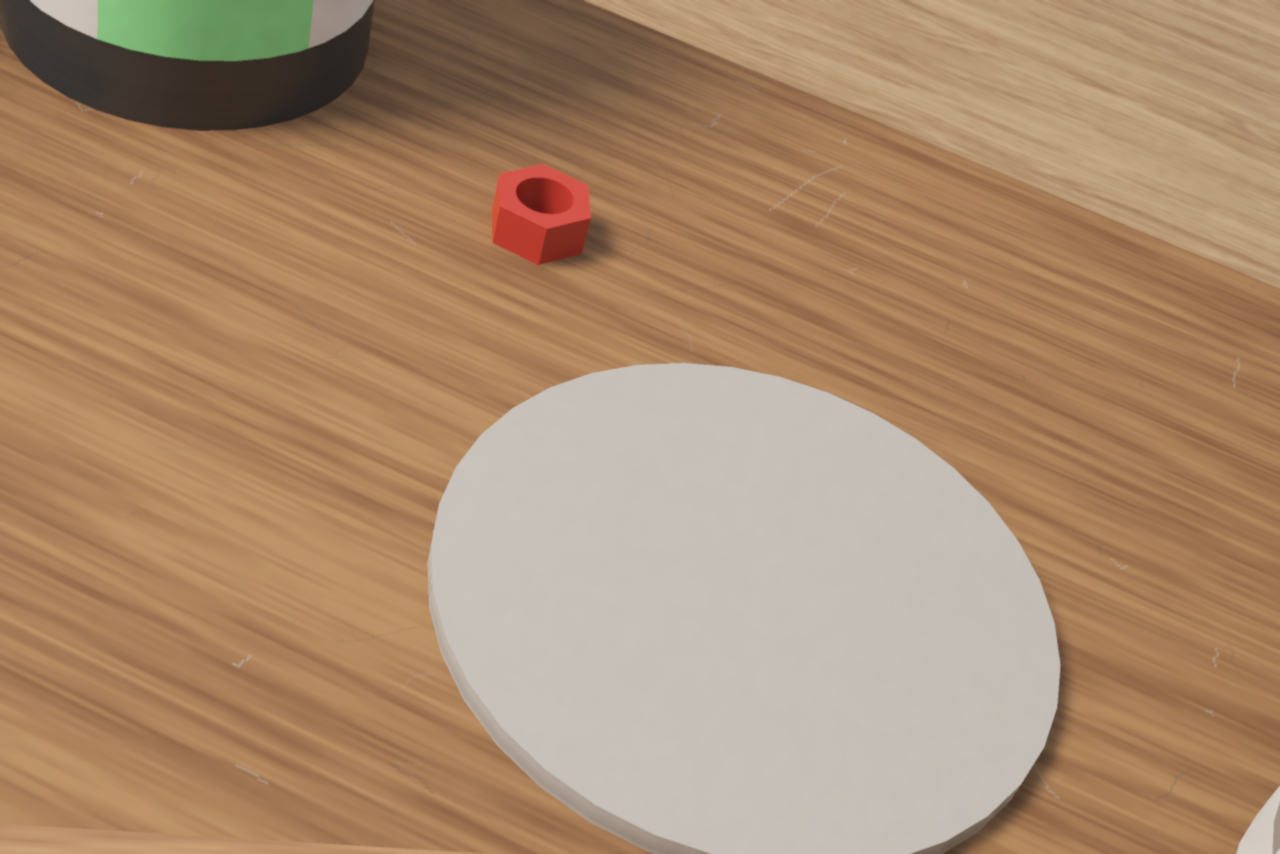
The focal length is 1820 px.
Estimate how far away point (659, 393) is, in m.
0.294
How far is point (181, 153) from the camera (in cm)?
31.8
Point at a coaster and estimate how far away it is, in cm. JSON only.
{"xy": [741, 617], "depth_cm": 26.4}
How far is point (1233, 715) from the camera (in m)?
0.277
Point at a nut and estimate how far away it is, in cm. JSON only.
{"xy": [540, 214], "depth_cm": 31.4}
